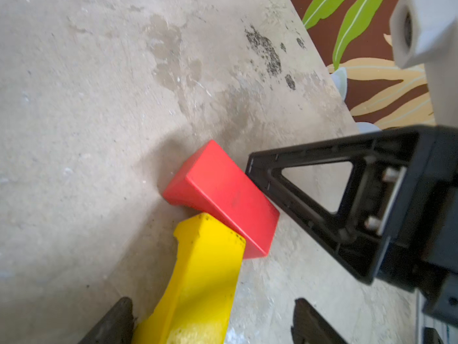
How far sideways must you move the gripper to be aligned with the yellow arch block at (199, 282)? Reply in plain English. Answer: My estimate is 0.2 inches to the left.
How far away along the pointing direction is the yellow arch block at (199, 282) from the gripper fingertips? Reply in plain English. Answer: Close to 0.2 inches.
Would the jaws have to travel up or down in the wrist-cam image to be aimed directly at the yellow arch block at (199, 282)? Reply in plain English. Answer: Up in the wrist-cam view.
